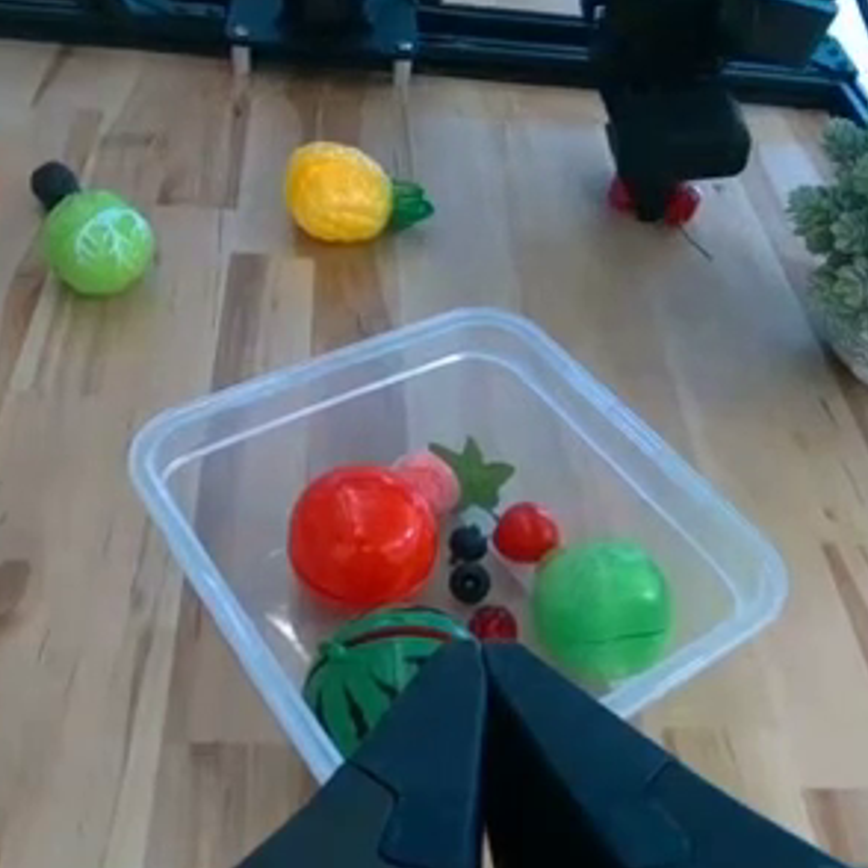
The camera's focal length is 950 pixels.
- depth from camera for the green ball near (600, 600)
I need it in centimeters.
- About 30.3 cm
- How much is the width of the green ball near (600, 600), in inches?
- About 1.8 in
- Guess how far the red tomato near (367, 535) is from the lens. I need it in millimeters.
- About 328 mm
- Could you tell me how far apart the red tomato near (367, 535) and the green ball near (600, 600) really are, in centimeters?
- About 8.1 cm
